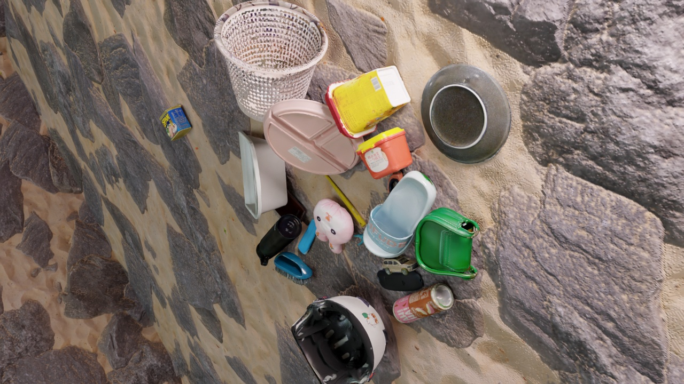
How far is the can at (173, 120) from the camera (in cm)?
161.5
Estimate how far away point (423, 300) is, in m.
1.03
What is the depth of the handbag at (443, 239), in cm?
94.1
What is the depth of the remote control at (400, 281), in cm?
111.9
